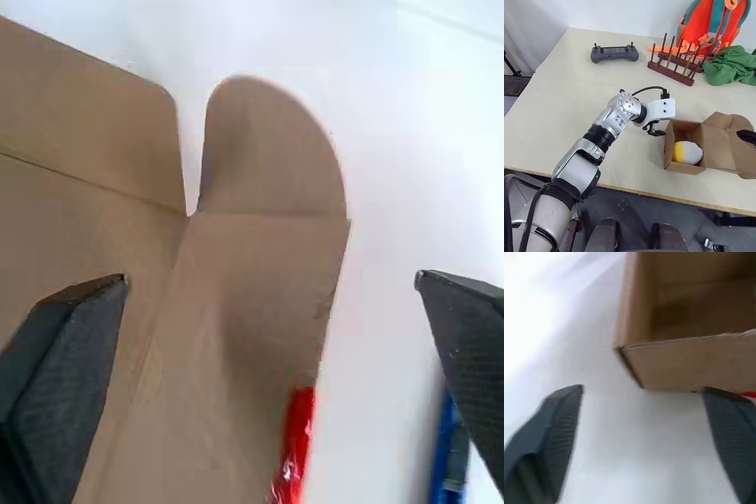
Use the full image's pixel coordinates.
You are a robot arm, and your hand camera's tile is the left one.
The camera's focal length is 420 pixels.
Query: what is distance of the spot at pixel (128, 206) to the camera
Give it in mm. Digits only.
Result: 185
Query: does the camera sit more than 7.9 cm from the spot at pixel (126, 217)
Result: Yes
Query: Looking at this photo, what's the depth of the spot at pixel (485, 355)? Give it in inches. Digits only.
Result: 2.9
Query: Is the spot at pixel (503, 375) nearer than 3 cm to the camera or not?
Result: No
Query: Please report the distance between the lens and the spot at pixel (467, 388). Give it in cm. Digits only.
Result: 7.8
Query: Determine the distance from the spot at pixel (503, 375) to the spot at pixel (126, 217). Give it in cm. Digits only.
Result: 15.6
